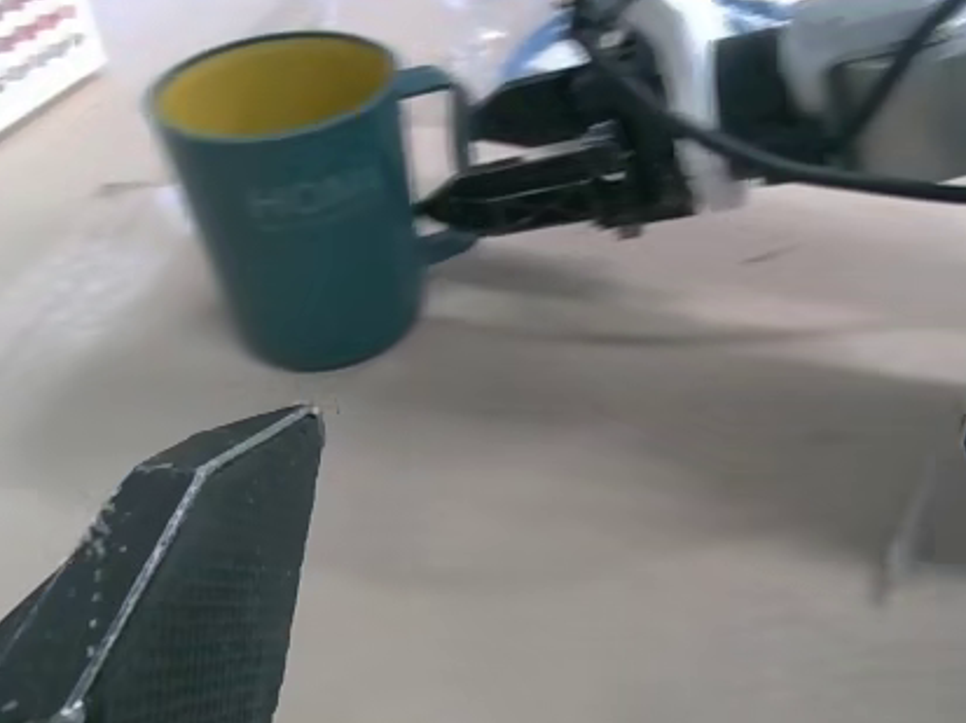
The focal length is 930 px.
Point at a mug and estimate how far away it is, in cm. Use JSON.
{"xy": [293, 190], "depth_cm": 28.3}
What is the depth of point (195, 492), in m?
0.072
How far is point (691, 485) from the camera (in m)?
0.274
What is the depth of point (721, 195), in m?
0.296
